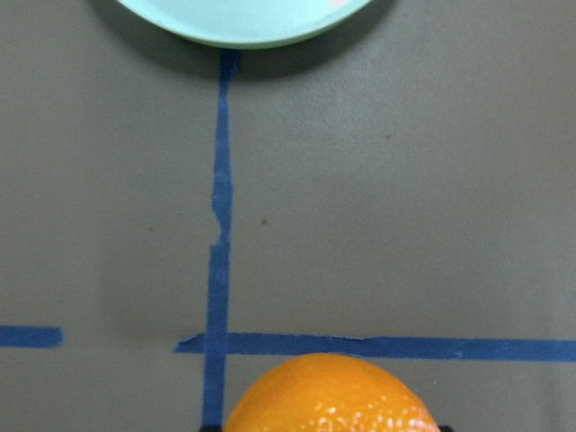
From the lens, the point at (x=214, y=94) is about twenty centimetres away.
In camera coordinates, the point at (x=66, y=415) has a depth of eighteen centimetres.
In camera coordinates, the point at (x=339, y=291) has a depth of nineteen centimetres.
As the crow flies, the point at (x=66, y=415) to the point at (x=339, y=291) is thirteen centimetres.
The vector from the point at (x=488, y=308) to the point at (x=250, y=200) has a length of twelve centimetres.
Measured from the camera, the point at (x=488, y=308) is nineteen centimetres away.
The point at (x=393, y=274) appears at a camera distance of nineteen centimetres.
